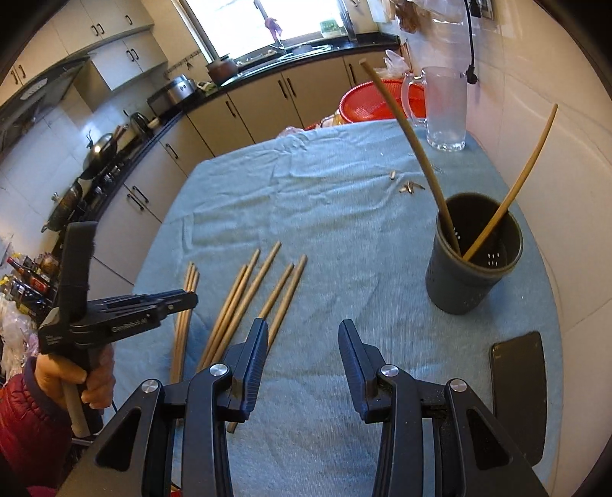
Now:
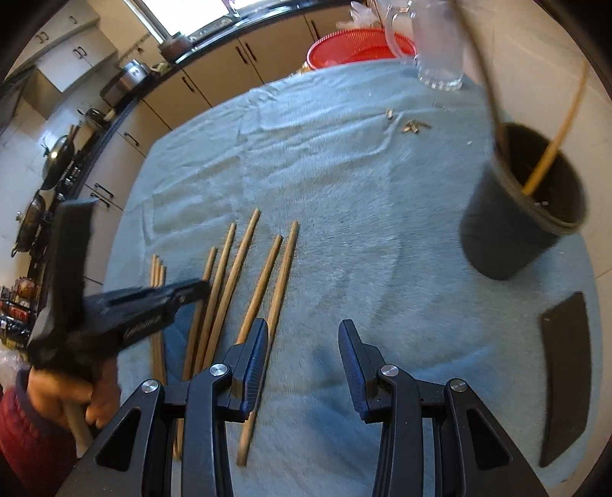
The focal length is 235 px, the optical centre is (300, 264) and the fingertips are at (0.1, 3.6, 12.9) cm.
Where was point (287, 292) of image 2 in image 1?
[291, 304]
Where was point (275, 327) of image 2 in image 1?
[278, 327]
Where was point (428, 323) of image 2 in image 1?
[389, 340]
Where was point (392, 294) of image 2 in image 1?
[365, 315]
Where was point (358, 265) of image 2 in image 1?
[344, 291]
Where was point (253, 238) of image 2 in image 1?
[272, 263]
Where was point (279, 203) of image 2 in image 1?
[295, 239]
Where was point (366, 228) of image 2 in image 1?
[355, 266]
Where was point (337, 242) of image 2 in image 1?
[332, 274]
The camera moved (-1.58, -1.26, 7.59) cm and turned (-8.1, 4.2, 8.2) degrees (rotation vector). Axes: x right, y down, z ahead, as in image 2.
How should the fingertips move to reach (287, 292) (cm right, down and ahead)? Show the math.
Same point in image 1: (291, 304)
Lens distortion: small
With the camera's turn undone = (291, 304) rotated by (8.1, -4.2, -8.2) degrees = (277, 273)
Shift in y = 273 - 292 = -19 px
Pixels from centre = 273 - 264 = 9 px
Depth = (focal length * move down - pixels from centre * move ahead) / shift = (235 * (-1.26) - 9 * 7.59) / (-19) = (-296.1 - 68.31) / (-19) = -364.41 / (-19) = 19.2 cm
Right of the camera = (x - centre x) * depth / focal length = (287 - 300) * 19.2 / 235 = -1.1 cm
Down from the camera = (y - centre y) * depth / focal length = (292 - 264) * 19.2 / 235 = 2.3 cm
From the fingertips = (right, down, depth) - fingertips = (-1.1, 2.3, 19.2) - (0.1, 3.6, 12.9) = (-1.2, -1.3, 6.3) cm
Is that point where the fingertips would close? no
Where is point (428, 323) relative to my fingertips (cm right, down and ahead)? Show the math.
Same point in image 1: (389, 340)
Lens distortion: too large to triangulate
Depth by eye ≈ 15.6 cm
Right of the camera ≈ 9.7 cm
Down from the camera ≈ 4.5 cm
From the fingertips = (right, down, depth) - fingertips = (9.7, 4.5, 15.6) - (0.1, 3.6, 12.9) = (9.6, 0.9, 2.7) cm
Is that point where the fingertips would close? no
